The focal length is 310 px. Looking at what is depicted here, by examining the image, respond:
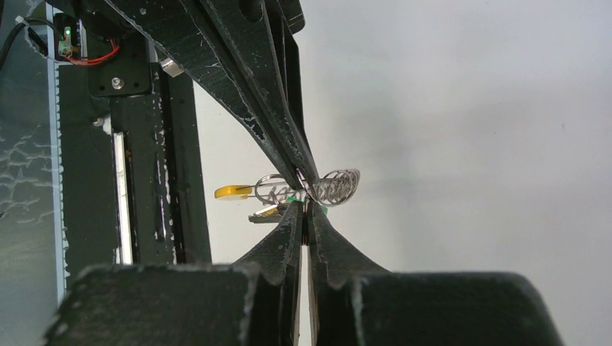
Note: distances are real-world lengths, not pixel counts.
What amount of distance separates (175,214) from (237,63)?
30.6 cm

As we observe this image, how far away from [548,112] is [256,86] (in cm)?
51.2

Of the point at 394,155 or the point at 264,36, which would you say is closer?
the point at 264,36

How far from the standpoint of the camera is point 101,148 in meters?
0.369

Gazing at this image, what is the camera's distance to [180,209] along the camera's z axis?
14.97 inches

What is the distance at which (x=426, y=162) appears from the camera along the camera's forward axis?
0.424m

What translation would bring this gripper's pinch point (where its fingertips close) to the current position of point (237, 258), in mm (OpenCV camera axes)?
(-85, 86, 226)

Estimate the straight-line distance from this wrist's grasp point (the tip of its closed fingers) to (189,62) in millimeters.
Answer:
80

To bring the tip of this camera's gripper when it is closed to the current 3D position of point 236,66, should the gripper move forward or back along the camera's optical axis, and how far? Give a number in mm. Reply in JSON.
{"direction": "back", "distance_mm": 33}

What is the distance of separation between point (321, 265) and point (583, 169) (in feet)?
1.802

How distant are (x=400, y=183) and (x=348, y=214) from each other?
0.270 feet

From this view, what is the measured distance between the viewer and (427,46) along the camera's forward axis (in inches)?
17.77

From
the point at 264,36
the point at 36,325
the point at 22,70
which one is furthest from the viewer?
the point at 22,70

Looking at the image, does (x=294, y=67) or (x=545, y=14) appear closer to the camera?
(x=294, y=67)

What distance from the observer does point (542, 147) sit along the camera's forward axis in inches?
17.67

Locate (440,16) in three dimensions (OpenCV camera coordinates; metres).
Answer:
(0.198, -0.235, 0.462)

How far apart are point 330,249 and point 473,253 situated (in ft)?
1.303

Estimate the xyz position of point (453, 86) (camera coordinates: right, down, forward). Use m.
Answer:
(0.209, -0.126, 0.447)

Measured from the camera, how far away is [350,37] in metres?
0.438

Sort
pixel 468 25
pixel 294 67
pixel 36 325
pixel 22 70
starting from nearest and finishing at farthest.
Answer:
pixel 294 67
pixel 36 325
pixel 22 70
pixel 468 25

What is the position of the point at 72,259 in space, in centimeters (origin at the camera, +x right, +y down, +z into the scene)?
(-26.7, 9.8, 34.6)

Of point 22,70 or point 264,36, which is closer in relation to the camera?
point 264,36

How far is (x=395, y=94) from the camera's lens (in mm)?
434

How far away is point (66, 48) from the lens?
38.0cm

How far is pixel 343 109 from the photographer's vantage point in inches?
16.56

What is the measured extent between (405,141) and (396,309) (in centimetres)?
41.6

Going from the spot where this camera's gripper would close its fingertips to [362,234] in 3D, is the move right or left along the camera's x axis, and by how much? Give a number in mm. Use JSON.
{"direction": "right", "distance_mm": 71}
